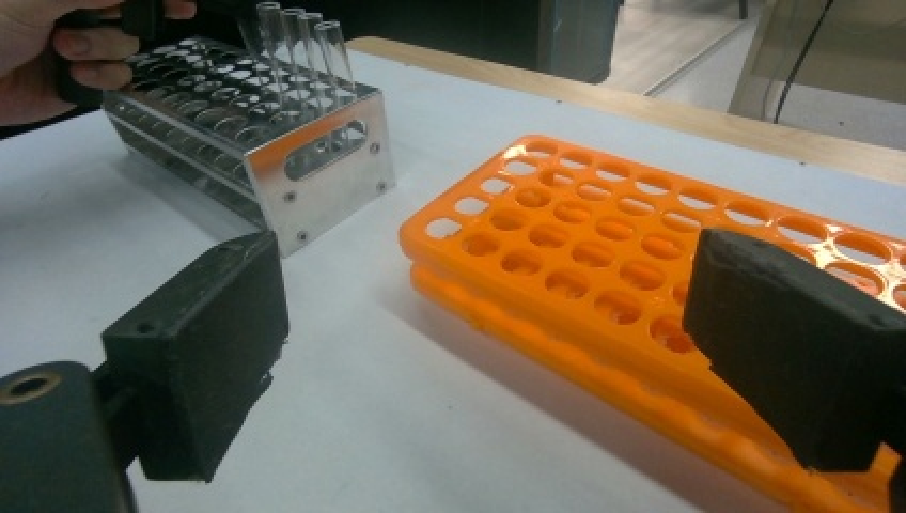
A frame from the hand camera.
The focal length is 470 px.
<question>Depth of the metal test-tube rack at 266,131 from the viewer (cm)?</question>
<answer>about 26.1 centimeters</answer>
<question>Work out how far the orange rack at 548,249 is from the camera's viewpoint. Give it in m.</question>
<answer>about 0.208 meters</answer>
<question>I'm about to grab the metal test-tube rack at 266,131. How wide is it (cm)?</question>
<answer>about 10.6 centimeters</answer>
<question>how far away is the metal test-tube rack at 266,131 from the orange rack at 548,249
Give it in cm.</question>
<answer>about 17.1 centimeters</answer>
